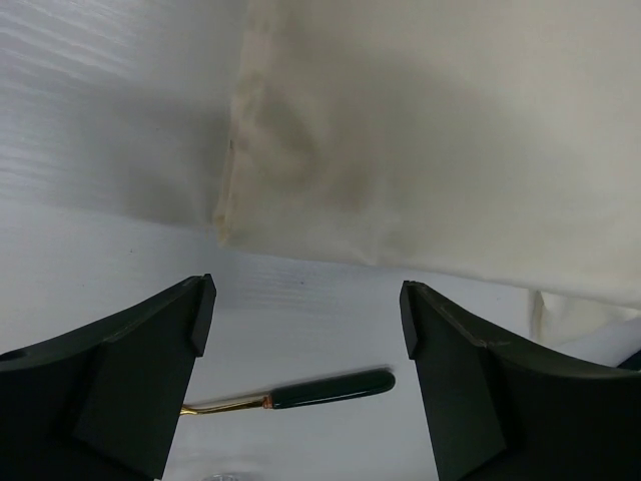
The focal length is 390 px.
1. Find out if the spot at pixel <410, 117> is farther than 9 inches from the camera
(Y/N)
N.
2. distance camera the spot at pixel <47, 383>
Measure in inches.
2.5
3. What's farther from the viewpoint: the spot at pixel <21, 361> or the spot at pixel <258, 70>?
spot at pixel <258, 70>
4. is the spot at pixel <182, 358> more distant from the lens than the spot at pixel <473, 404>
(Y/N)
Y.
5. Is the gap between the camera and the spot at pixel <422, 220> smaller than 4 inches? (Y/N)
N.
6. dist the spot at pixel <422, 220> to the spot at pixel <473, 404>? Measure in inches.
4.3
